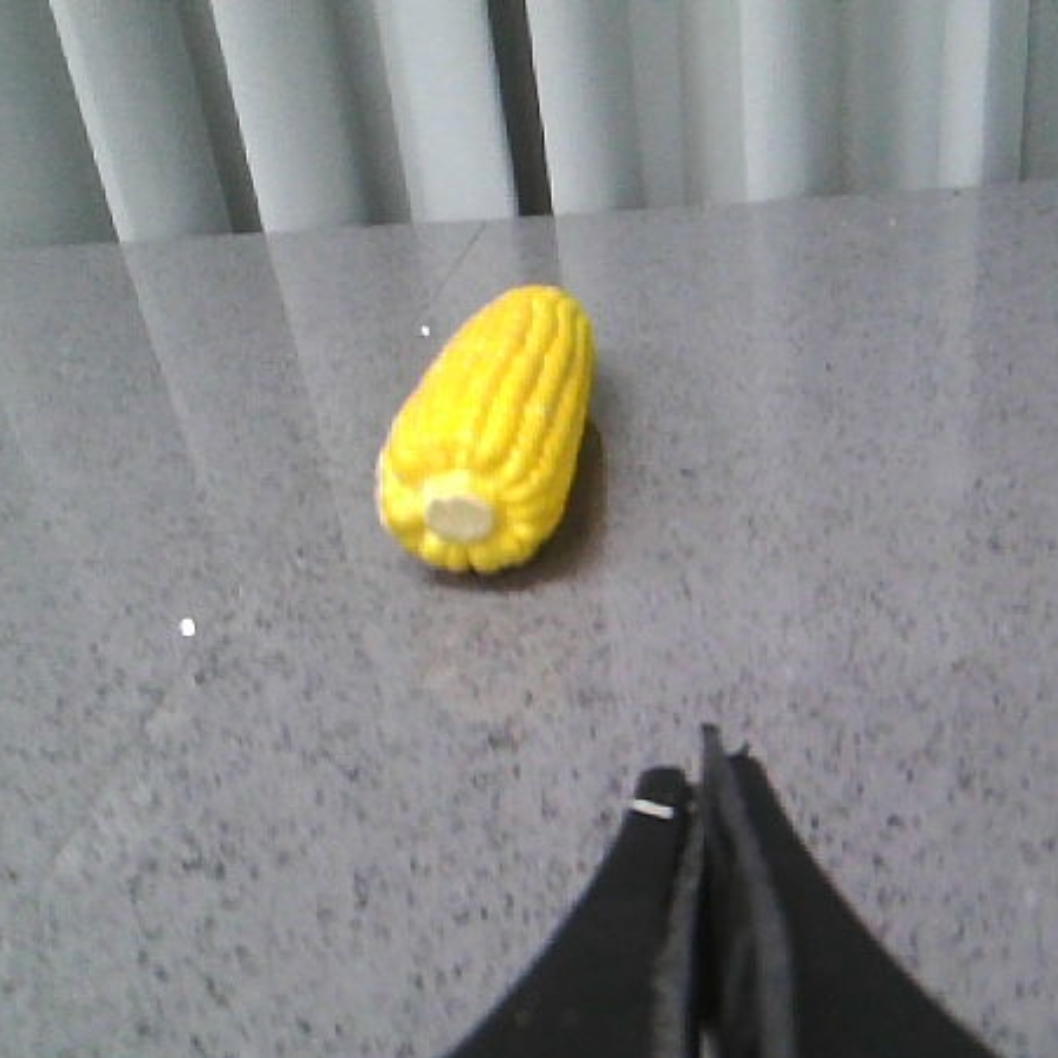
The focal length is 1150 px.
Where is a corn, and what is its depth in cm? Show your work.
Location: (475, 468)
Edges: (405, 403), (577, 449)
Size in pixels = √((577 − 405)² + (449 − 403)²) = 178 px
True size ≈ 4.8 cm
Depth = focal length × true size ÷ size in pixels = 1150 × 4.8 ÷ 178 = 31.0 cm
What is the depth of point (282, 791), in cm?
24.1
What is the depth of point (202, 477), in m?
0.384
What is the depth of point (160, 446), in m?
0.410
